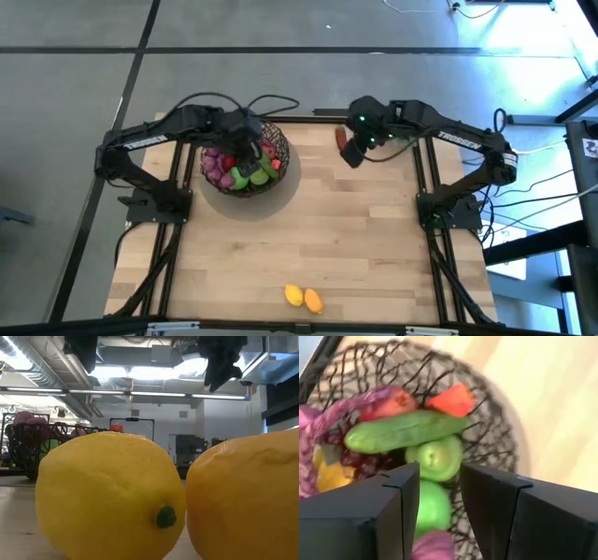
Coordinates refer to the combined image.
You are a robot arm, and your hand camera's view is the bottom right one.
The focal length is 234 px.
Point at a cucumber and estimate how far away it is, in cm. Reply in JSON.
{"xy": [400, 430], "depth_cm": 26.1}
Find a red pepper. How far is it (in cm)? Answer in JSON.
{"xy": [451, 400], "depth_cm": 25.9}
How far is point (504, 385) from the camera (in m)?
0.366
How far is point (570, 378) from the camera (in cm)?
35.4
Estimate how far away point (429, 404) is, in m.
0.320
